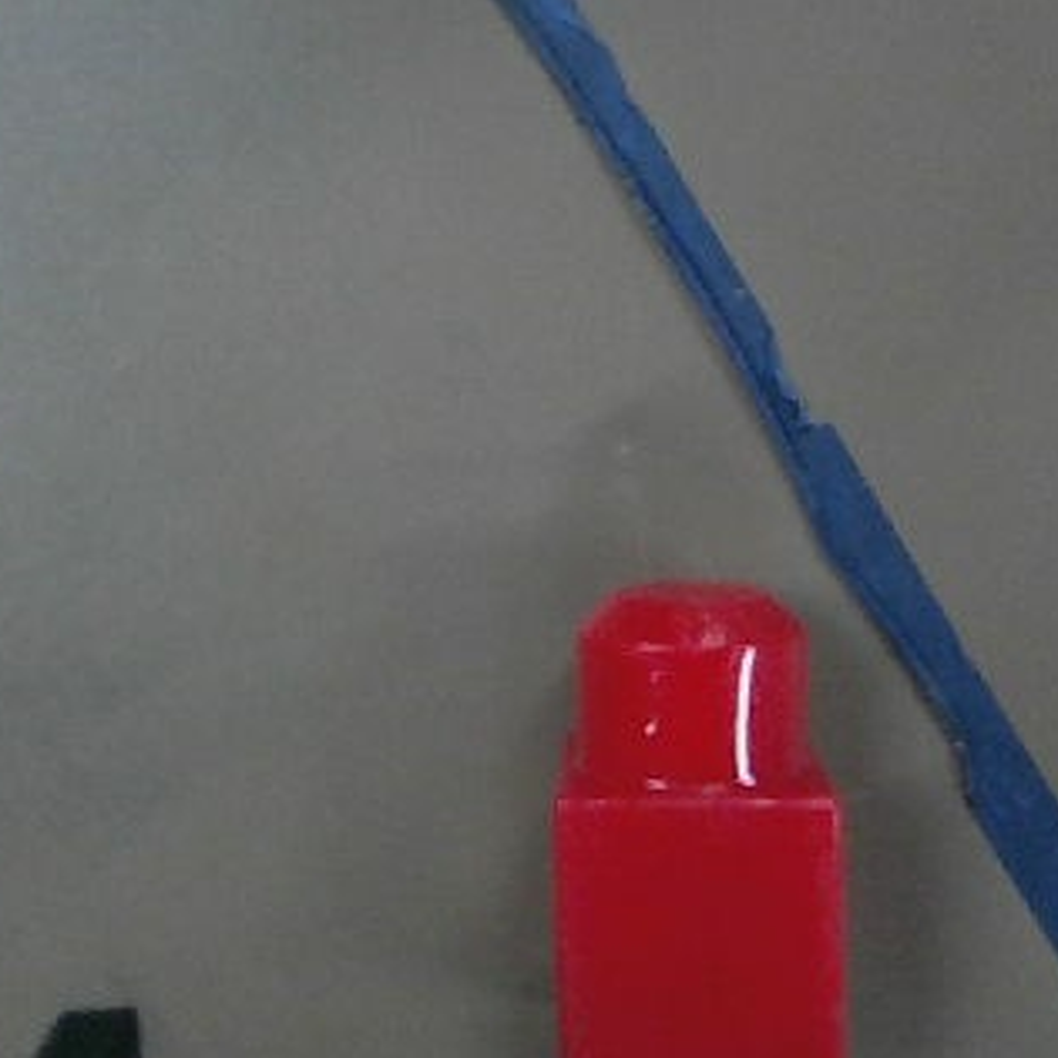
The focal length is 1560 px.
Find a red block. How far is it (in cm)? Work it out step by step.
Pixel: (700, 895)
Edge pixels: (552, 856), (844, 856)
Size in pixels = 844 - 552 = 292 px
Physical size ~ 3.1 cm
Depth = focal length * physical size / size in pixels = 1560 * 3.1 / 292 = 16.6 cm
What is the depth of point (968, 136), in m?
0.189
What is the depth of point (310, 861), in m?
0.202
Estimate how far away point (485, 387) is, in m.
0.195
